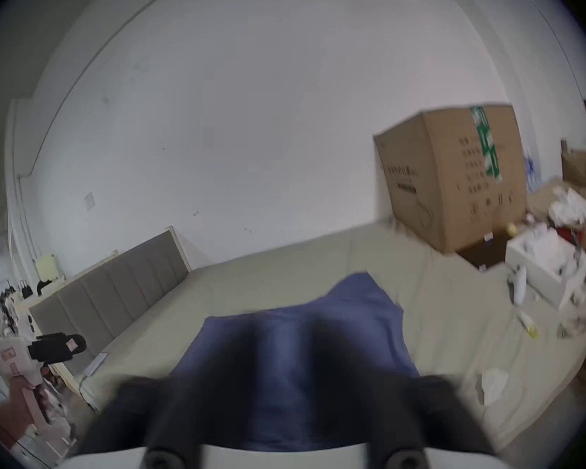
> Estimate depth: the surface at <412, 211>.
828 mm
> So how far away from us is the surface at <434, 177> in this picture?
551 mm
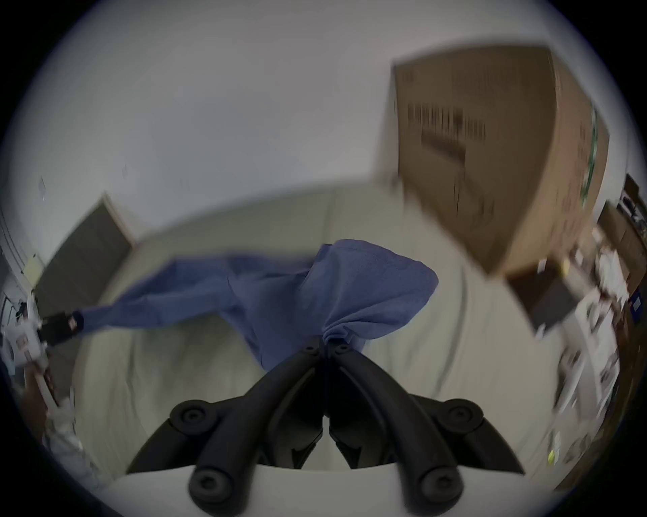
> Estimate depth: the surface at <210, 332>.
308 mm
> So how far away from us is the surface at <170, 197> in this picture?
676 mm
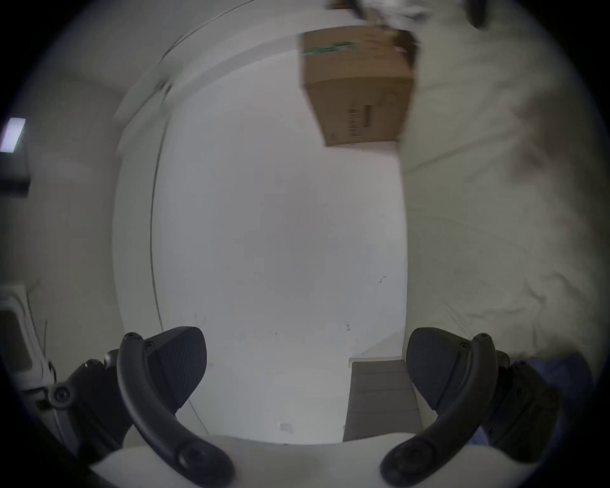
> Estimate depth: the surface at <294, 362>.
1277 mm
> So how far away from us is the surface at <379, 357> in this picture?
1074 mm
